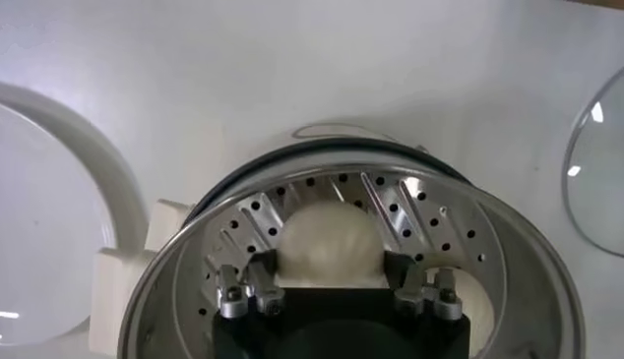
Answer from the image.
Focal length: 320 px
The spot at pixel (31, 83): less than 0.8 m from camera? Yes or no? yes
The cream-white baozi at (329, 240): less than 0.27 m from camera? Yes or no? yes
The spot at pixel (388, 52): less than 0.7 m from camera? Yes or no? yes
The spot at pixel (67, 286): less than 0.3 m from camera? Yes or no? no
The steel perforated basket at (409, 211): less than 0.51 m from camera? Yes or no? yes
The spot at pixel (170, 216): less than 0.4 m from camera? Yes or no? yes
